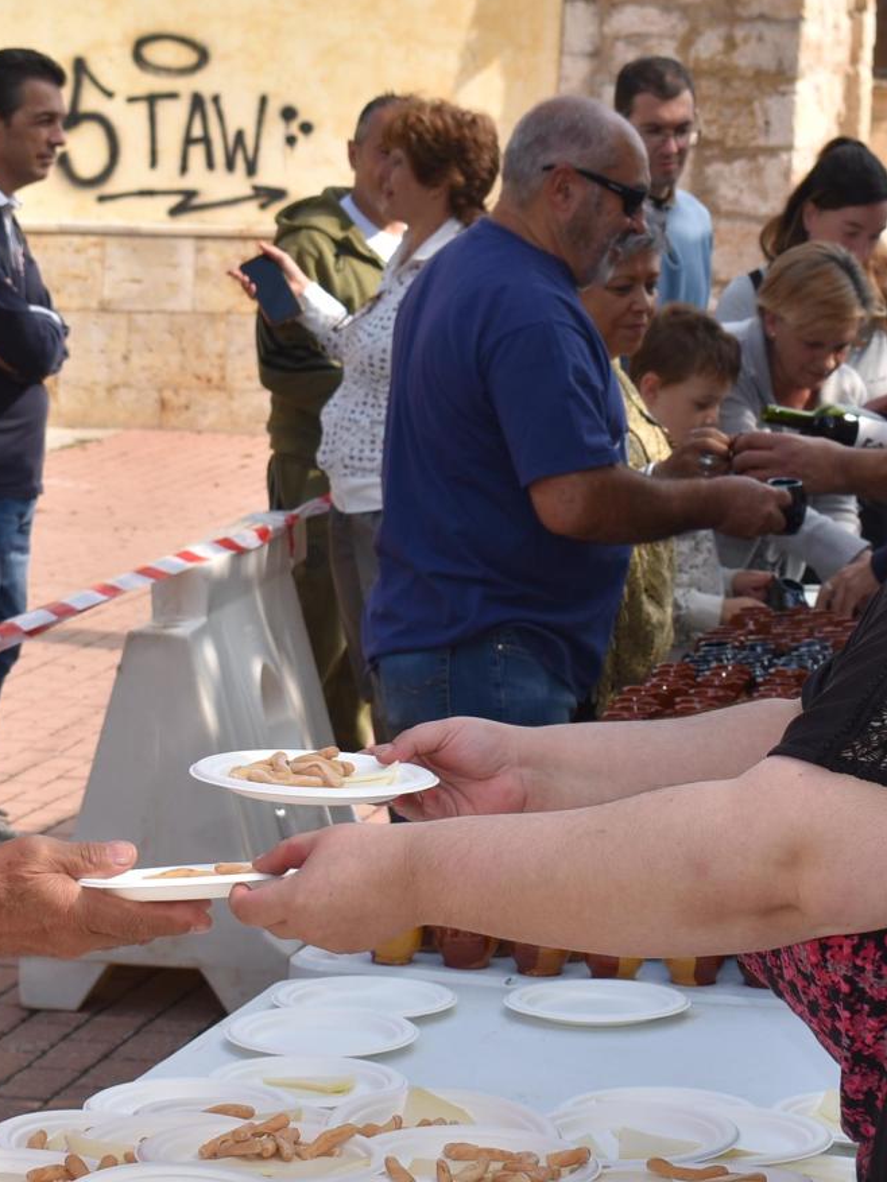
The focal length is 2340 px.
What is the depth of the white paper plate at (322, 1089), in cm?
328.3
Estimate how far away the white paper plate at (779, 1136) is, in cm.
307.2
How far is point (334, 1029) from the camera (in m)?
3.512
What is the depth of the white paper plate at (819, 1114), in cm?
323.2
